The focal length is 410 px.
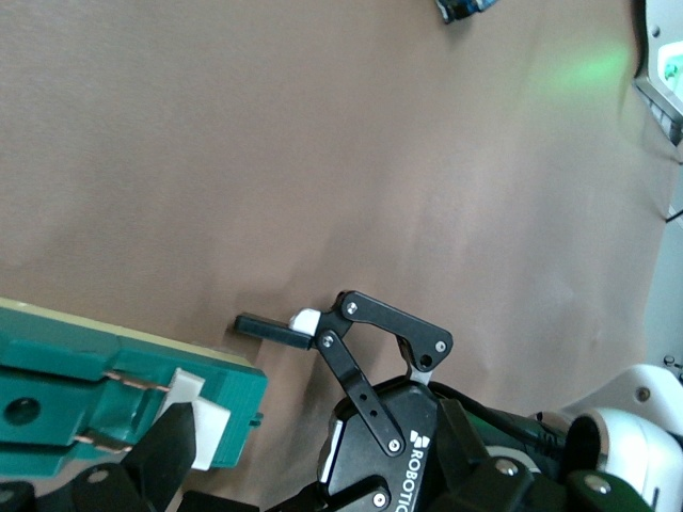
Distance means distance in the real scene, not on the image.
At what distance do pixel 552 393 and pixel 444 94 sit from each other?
32.5 cm

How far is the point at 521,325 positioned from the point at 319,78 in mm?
280

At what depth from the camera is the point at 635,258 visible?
508 mm

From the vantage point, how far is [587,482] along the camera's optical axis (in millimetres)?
95

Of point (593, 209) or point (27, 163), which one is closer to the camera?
point (27, 163)

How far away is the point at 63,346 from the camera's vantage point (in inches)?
5.20

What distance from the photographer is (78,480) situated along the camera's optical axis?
0.102 meters

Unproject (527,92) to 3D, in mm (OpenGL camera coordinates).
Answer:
(151, 137, -338)

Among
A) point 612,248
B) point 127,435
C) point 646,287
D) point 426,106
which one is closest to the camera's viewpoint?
point 127,435

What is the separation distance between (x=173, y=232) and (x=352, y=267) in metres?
0.107

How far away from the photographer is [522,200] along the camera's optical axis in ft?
1.155

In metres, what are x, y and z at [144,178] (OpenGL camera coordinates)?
(-0.088, 0.035, -0.181)

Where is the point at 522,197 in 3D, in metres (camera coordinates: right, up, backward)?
(0.152, 0.051, -0.351)

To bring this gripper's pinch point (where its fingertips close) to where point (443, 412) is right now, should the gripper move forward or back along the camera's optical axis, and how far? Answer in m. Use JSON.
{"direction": "back", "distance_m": 0.025}

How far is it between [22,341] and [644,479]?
19.5 cm

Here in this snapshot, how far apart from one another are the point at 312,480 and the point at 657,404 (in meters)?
0.191

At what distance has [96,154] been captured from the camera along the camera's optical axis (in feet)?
0.554

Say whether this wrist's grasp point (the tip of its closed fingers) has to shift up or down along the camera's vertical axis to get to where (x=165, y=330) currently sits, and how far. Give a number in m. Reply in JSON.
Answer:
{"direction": "up", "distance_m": 0.026}

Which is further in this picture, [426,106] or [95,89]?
[426,106]

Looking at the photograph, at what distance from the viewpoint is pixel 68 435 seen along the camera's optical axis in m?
0.134

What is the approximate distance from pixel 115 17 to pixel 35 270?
10.7 centimetres

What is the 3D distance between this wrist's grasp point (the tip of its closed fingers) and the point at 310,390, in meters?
0.086

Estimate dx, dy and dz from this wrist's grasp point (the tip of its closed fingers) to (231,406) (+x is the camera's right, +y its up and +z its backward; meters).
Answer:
(-0.039, -0.007, -0.019)

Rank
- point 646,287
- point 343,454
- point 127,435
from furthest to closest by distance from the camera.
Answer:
point 646,287 → point 343,454 → point 127,435

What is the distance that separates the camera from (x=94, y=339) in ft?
0.495

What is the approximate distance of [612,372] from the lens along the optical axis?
50.8 cm
